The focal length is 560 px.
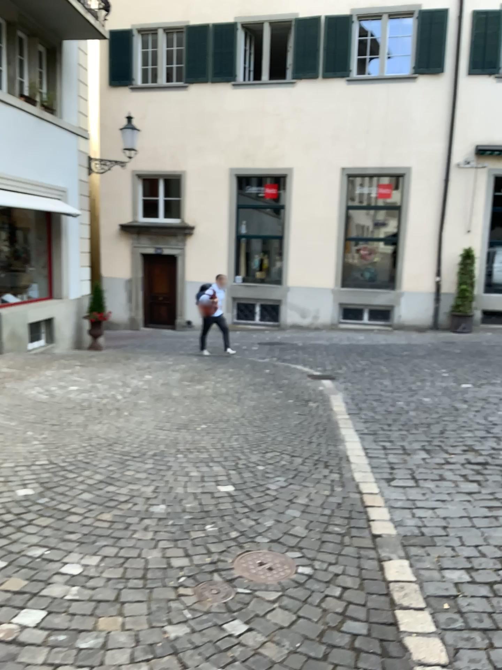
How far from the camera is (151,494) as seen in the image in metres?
3.53

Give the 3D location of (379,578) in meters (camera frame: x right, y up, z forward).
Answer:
(0.59, -1.14, 2.62)

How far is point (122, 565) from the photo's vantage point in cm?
264

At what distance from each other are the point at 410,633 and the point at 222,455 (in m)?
2.35

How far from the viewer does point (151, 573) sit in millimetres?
2580

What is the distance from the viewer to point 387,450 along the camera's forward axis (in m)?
4.61

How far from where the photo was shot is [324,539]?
3008mm

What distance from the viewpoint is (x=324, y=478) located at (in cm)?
394

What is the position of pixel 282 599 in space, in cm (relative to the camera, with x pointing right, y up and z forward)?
(13, -115, 243)

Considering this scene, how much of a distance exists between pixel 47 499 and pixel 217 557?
4.02 ft

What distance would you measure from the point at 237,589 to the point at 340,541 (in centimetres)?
72

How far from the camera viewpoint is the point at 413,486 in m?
3.79

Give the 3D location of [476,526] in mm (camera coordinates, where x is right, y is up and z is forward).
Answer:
(1259, -1085, 3156)

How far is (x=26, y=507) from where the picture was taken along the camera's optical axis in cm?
324

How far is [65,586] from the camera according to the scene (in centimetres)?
244
